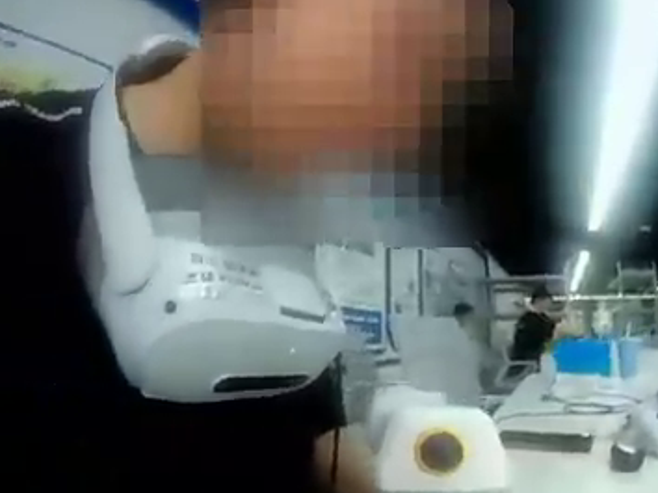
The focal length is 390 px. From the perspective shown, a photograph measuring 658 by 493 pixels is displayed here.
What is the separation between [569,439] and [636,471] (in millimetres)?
158

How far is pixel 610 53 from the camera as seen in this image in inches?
69.37

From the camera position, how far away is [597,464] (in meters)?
0.38

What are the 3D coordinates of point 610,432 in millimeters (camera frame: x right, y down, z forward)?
(484, 312, 504)

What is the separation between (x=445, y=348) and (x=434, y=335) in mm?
71

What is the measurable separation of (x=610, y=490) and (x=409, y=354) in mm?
915

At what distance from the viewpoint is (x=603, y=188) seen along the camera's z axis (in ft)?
10.71

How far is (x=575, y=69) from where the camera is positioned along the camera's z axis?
2.03 m

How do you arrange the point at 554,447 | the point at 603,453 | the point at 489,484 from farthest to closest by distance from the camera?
the point at 554,447 → the point at 603,453 → the point at 489,484

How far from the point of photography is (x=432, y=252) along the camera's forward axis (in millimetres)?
3421

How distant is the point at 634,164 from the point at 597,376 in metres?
2.89

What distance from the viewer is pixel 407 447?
7.67 inches

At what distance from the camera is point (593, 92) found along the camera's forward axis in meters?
2.15

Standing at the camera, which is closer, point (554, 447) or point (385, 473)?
point (385, 473)

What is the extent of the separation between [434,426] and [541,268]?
4806 millimetres

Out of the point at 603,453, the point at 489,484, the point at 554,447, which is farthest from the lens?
the point at 554,447

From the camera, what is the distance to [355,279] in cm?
246.5

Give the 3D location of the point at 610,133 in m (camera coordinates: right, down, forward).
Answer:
(2.100, -1.039, 2.477)

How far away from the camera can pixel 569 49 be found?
189.2 cm

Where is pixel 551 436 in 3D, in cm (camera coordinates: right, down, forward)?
(35.5, 30.2, 51.3)

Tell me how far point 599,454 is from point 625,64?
245.2 centimetres

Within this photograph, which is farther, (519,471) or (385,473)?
(519,471)
